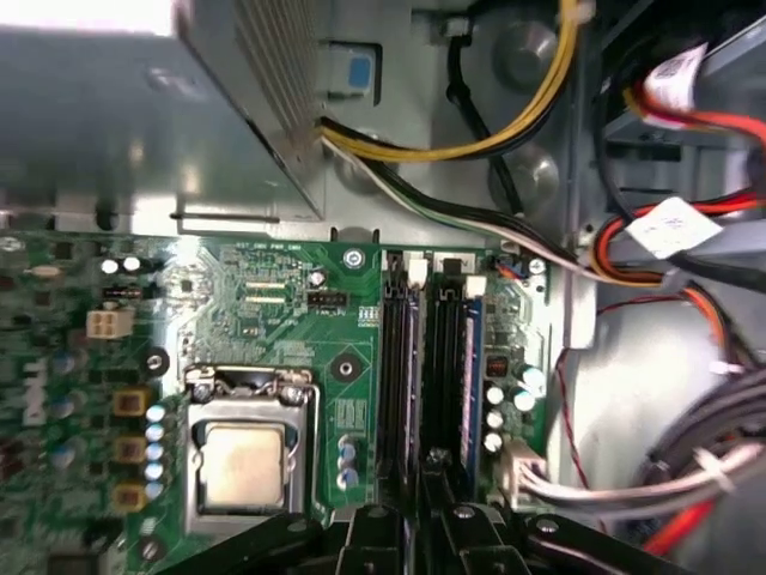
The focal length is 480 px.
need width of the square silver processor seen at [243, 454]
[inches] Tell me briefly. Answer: Close to 1.3 inches.
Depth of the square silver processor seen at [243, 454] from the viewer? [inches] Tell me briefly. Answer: About 7.2 inches.
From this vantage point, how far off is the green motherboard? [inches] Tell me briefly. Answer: I'd say 7.2 inches.
